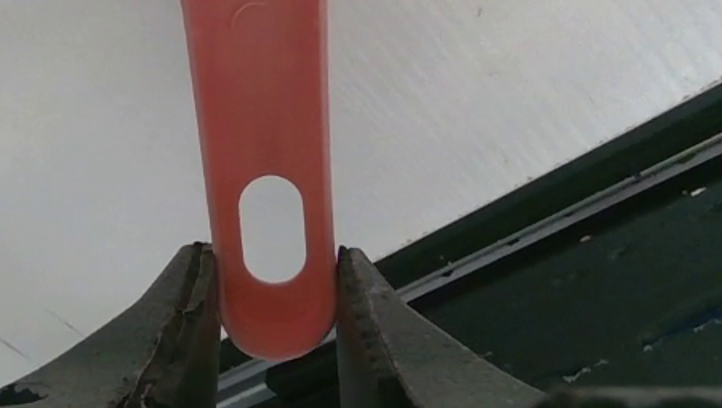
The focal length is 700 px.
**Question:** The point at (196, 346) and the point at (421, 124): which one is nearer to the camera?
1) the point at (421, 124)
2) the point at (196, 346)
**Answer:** 2

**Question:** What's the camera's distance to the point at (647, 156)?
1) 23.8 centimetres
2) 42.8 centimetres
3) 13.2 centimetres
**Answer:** 1

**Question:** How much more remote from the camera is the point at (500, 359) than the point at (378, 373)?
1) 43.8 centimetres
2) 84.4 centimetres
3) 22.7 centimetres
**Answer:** 3

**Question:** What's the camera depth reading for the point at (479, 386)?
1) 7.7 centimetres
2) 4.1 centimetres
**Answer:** 1

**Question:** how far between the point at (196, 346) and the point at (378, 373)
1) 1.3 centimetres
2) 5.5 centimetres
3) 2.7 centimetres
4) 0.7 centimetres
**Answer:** 3

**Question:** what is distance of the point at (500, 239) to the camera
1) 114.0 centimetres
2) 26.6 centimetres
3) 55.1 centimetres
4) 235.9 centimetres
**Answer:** 2

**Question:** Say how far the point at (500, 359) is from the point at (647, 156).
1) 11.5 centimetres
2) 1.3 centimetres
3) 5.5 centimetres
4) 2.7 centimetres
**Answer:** 1

